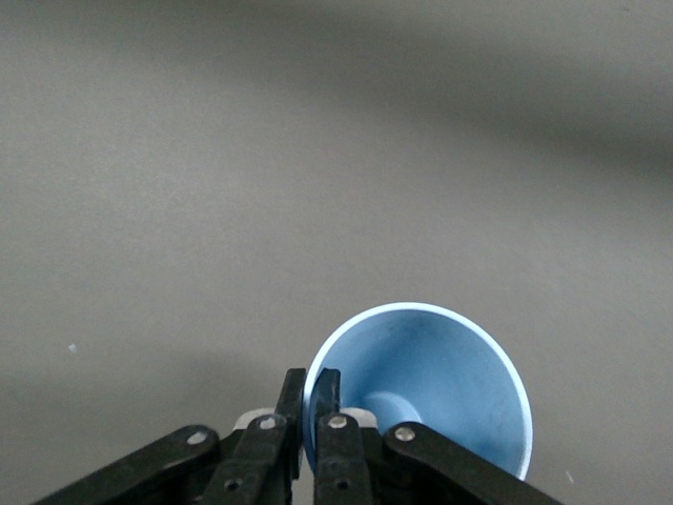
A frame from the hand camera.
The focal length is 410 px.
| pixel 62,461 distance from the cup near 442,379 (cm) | 33.5 |
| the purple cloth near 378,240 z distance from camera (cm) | purple cloth not visible |
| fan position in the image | no fan visible |
